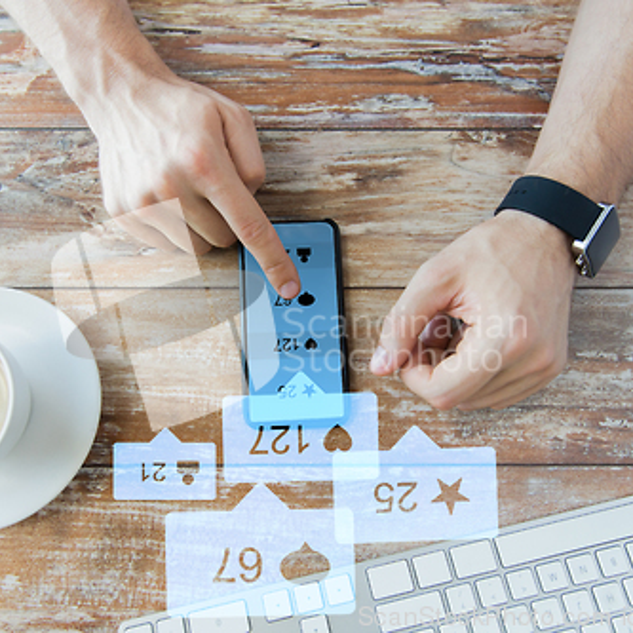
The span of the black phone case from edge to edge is 7.4 cm.
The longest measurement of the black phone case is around 12.8 cm.
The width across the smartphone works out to 6.8 cm.
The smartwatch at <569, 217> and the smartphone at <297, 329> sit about 18.3 cm from each other.
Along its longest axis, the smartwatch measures 7.3 cm.
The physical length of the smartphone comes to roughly 13.1 cm.
